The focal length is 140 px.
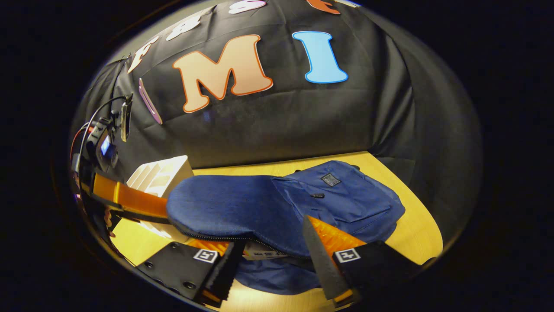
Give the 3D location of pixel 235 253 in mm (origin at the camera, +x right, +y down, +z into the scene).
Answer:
(-31, 78, 78)

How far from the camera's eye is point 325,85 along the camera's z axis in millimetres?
441

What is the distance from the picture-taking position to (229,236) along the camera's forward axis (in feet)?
0.297

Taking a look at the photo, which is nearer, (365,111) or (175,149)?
(365,111)

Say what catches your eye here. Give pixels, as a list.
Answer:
- small dark label (330, 179)

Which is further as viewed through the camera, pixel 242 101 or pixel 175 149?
pixel 175 149

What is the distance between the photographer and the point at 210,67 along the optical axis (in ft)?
1.248

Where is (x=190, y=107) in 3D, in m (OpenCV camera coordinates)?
(-0.380, -0.260, 0.479)

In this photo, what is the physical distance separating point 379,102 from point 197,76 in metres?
0.786

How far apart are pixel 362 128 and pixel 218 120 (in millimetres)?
621

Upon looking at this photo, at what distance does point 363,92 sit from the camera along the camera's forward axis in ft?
1.432

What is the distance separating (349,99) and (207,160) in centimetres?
72.4

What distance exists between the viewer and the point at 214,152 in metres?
0.619

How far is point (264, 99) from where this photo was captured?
0.481m

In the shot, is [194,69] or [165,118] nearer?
[194,69]

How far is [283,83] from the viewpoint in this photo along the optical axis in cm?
44.6

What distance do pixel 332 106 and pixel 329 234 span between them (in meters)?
0.525

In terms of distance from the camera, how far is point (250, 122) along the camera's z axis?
1.748 feet
